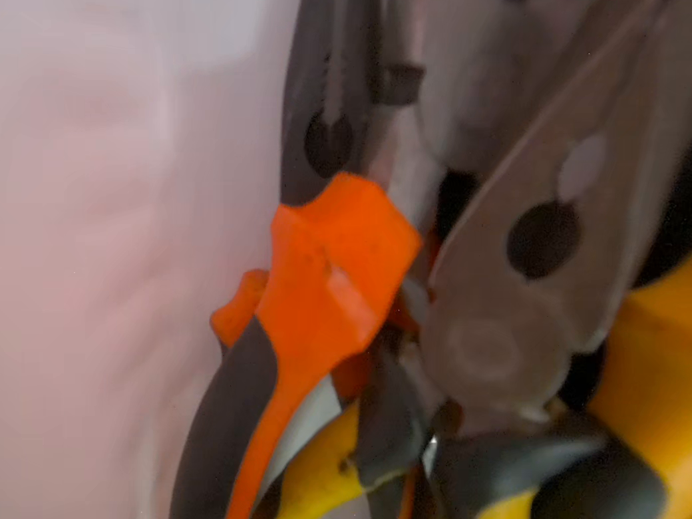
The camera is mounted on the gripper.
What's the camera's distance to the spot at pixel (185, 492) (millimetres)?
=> 79 millimetres.
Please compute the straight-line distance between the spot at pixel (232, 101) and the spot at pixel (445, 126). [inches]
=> 1.7 inches.
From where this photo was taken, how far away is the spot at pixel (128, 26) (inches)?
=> 3.4 inches.
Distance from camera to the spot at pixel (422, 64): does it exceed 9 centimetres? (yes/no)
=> No.
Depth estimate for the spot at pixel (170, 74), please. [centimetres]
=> 8.9 centimetres.
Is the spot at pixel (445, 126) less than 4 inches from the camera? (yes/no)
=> Yes.
